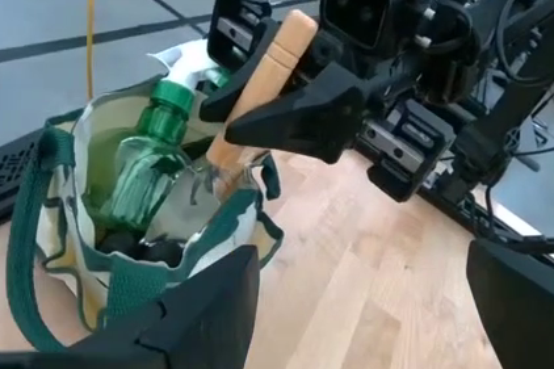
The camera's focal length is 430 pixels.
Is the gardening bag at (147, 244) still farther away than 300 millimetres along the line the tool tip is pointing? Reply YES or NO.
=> NO
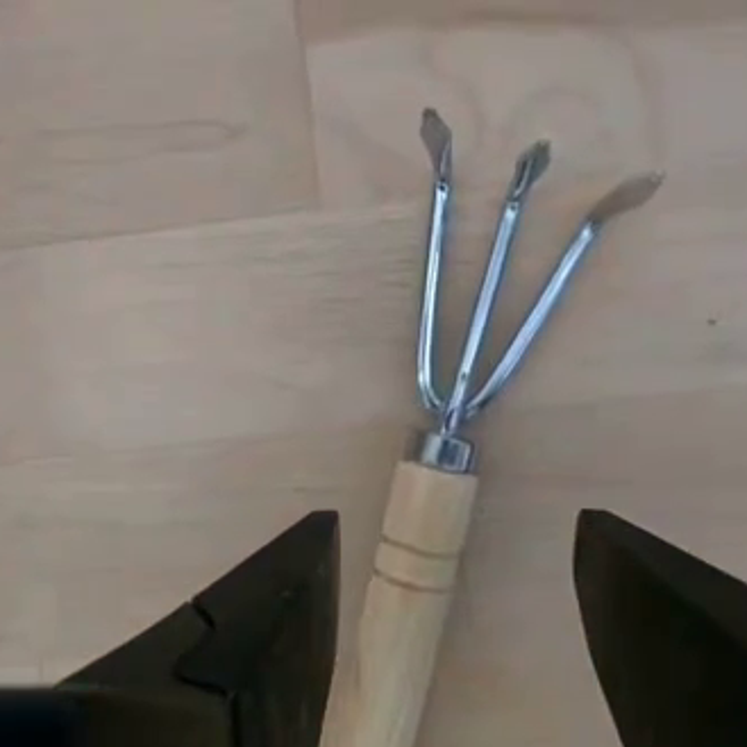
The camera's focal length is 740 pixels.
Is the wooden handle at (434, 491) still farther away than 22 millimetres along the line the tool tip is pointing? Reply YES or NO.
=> YES
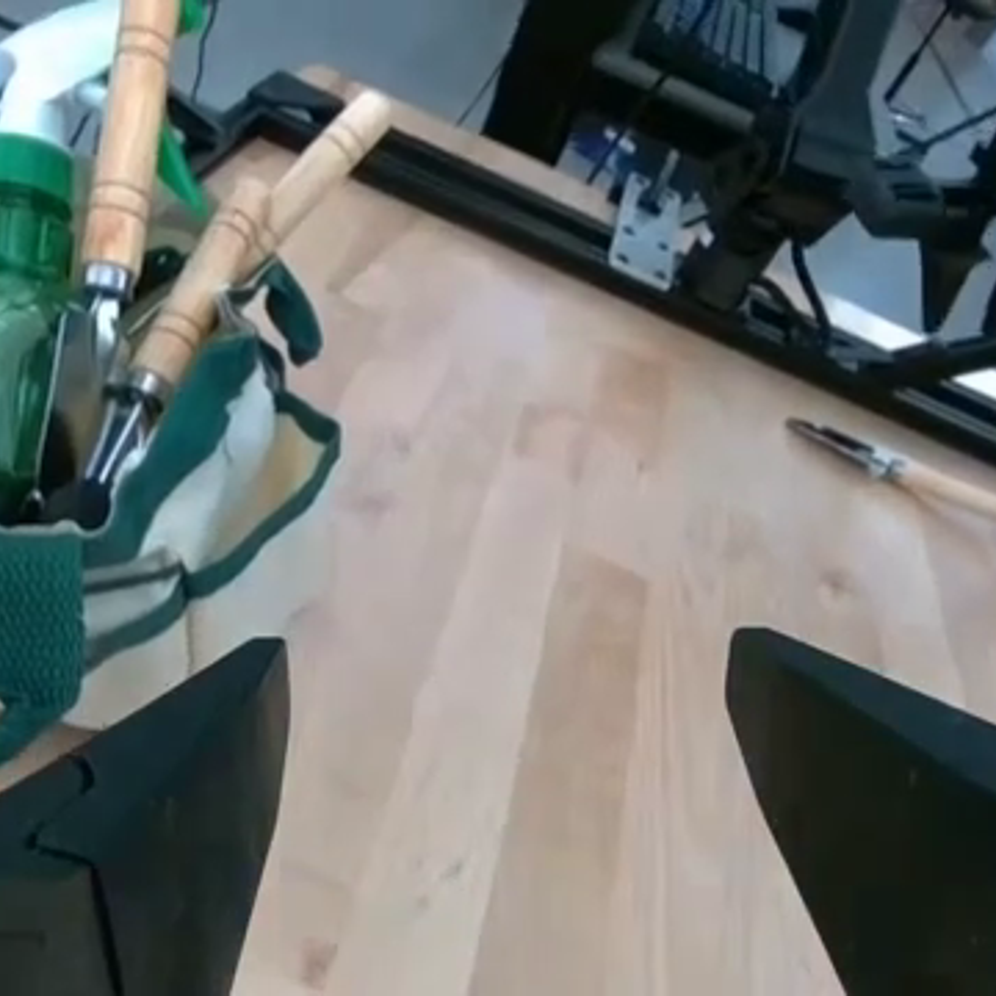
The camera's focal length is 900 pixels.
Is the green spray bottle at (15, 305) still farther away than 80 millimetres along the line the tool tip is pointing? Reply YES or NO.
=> YES
